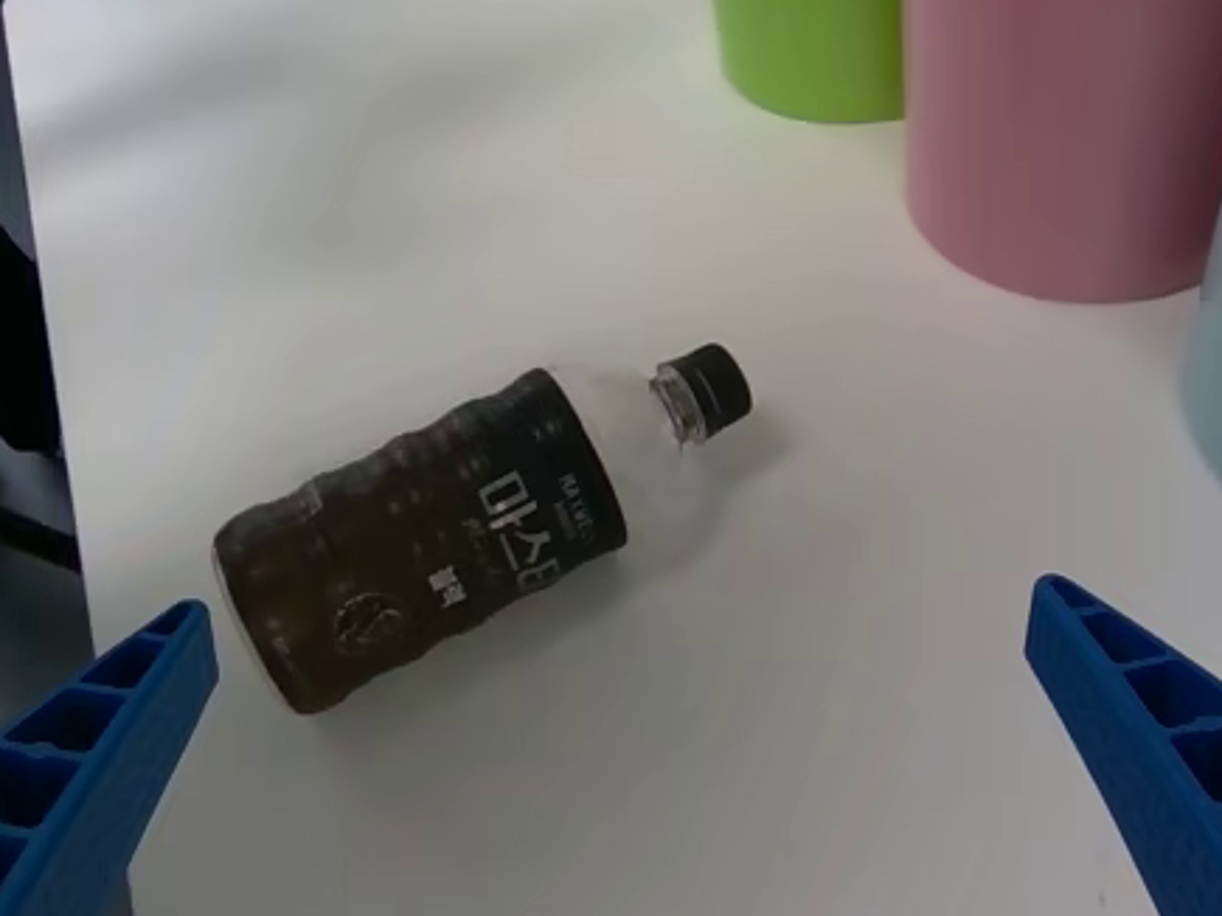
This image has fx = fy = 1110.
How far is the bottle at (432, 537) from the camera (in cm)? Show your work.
Physical size ≈ 18.1 cm
Opposite edges: (243, 624), (749, 394)
Size in the image = √((749 − 243)² + (624 − 394)²) = 556 px
Distance = focal length × physical size ÷ size in the image = 1110 × 18.1 ÷ 556 = 36.1 cm
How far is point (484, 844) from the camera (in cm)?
32.9
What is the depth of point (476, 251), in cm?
53.6
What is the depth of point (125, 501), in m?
0.454
